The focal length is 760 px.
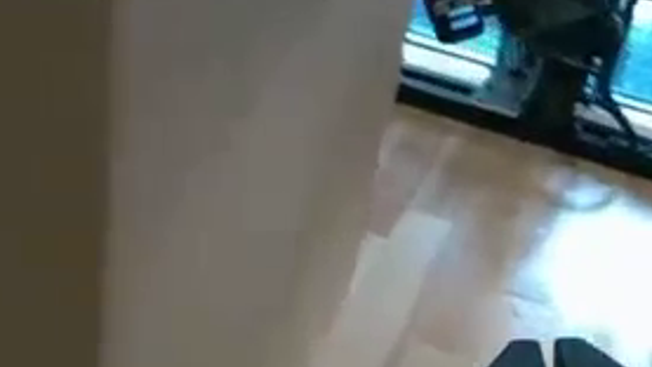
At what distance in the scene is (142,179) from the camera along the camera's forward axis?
0.572 feet

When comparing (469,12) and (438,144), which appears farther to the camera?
(438,144)

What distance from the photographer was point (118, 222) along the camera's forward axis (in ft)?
0.554

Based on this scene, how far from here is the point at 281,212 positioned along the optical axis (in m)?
0.281

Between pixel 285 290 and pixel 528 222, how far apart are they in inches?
12.52

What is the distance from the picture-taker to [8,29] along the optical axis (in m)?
0.150

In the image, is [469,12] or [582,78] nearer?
[469,12]

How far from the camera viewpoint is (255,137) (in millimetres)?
233

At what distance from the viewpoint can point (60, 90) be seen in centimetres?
15.4

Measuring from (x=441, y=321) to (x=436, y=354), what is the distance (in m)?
0.033

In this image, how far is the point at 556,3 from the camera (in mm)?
466

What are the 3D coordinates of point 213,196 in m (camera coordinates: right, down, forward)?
(-0.029, 0.004, 0.216)

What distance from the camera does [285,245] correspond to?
0.302 metres

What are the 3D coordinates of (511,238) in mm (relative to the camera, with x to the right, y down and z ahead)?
(140, 41, 561)

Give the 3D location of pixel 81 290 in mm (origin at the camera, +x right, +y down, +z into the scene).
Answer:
(-51, 23, 174)

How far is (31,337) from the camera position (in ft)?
0.603

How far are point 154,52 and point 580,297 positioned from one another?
1.346ft

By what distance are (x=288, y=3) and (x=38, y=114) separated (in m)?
0.084

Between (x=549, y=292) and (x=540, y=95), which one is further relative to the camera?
(x=540, y=95)

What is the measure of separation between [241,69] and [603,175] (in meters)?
0.570

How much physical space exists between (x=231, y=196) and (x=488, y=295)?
302 millimetres
